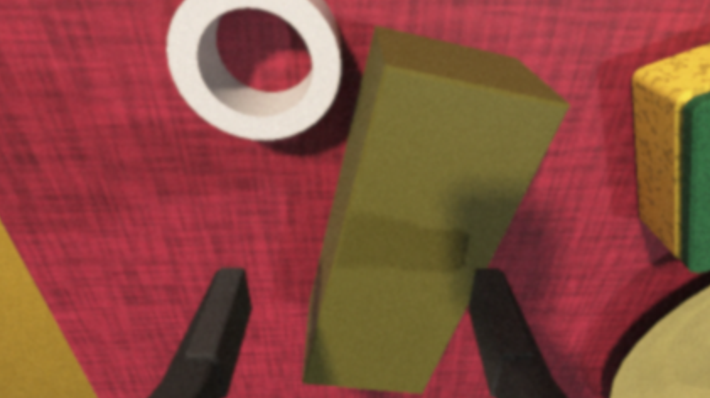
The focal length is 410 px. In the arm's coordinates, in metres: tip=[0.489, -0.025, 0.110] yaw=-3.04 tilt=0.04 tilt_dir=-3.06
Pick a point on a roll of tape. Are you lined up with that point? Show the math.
Roll of tape: pixel (221, 86)
Spot straight below the gripper: (359, 255)
Offset right in the picture ≈ -0.042 m
Offset up in the picture ≈ 0.043 m
Picture right, in the arm's axes = (cos(yaw), sin(yaw)) = (cos(-3.04), sin(-3.04)) = (-0.995, -0.101)
Picture up, in the arm's axes = (-sin(yaw), cos(yaw)) = (0.101, -0.995)
Move = offset right × picture right + offset up × picture up = -0.042 × (-0.995, -0.101) + 0.043 × (0.101, -0.995) = (0.046, -0.039) m
Target = tip + move = (0.489, -0.025) + (0.046, -0.039) = (0.535, -0.064) m
Distance to move = √(0.046² + (-0.039)²) = 0.060 m
Lined up (within 0.02 m)? 0.060 ≥ 0.02, so no
